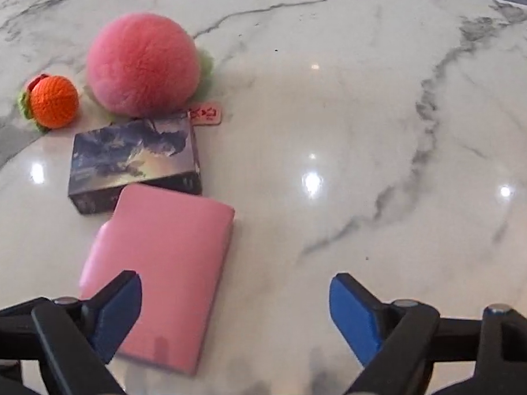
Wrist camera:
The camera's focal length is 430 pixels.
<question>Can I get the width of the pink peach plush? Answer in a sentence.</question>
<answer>From the image, the width of the pink peach plush is estimated at 81 mm.</answer>
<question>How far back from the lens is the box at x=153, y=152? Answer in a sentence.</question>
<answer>Seen from the camera, the box at x=153, y=152 lies at a depth of 278 mm.</answer>
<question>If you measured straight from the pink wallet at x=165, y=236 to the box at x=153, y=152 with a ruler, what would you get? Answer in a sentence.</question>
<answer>Measured point to point, the pink wallet at x=165, y=236 and the box at x=153, y=152 are 63 mm apart.</answer>
